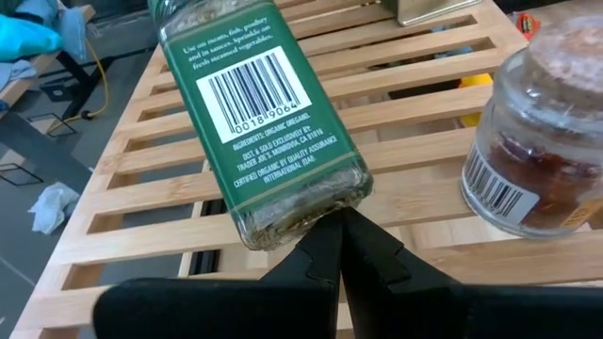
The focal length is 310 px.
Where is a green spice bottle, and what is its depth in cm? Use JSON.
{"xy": [255, 122], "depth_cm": 10.2}
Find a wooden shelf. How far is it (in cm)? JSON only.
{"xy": [140, 188], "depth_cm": 15.5}
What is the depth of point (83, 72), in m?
2.319
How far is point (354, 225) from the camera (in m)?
0.090
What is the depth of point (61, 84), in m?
2.282
